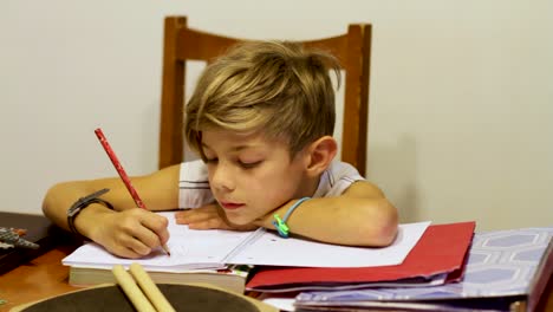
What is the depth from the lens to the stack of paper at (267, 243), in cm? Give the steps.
Edges: (82, 245), (406, 257)
Physical span across the view: about 35.2 cm
Span in pixels = sqrt((406 - 82)^2 + (257 - 245)^2) = 324 px
Focal length: about 1300 px
Distance from the camera = focal length * physical span / span in pixels = 1300 * 35.2 / 324 = 141.2 cm
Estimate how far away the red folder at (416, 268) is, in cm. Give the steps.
Edges: (254, 270), (468, 250)
Physical span across the view: about 22.0 cm
Span in pixels = sqrt((468 - 254)^2 + (270 - 250)^2) = 215 px
Distance from the camera = focal length * physical span / span in pixels = 1300 * 22.0 / 215 = 133.0 cm
